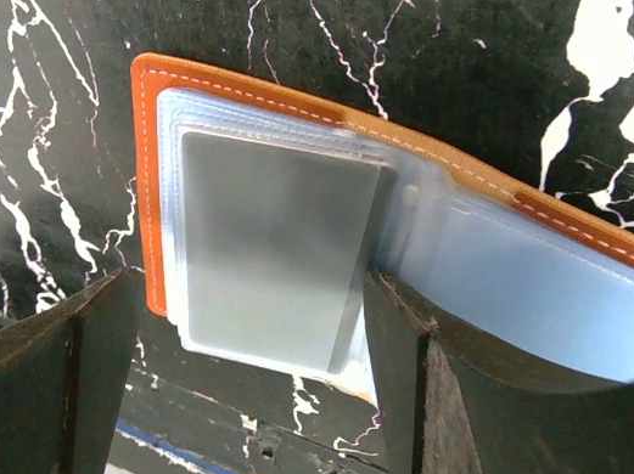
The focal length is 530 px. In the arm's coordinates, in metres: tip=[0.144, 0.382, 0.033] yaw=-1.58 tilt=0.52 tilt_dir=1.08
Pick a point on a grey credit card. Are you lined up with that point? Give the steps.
Grey credit card: pixel (285, 203)
Spot straight below the gripper: (257, 269)
Error right in the picture: about 0.007 m
Error up in the picture: about 0.024 m
Picture right, in the arm's axes = (cos(yaw), sin(yaw)) = (cos(-1.58), sin(-1.58)) = (-0.009, -1.000)
Picture up, in the arm's axes = (-sin(yaw), cos(yaw)) = (1.000, -0.009)
Move = error right * picture right + error up * picture up = 0.007 * (-0.009, -1.000) + 0.024 * (1.000, -0.009) = (0.024, -0.007) m
Goal = tip + move = (0.144, 0.382) + (0.024, -0.007) = (0.168, 0.375) m
Length of the move = sqrt(0.024^2 + (-0.007)^2) = 0.025 m
Lined up (within 0.02 m)? 0.025 >= 0.02, so no
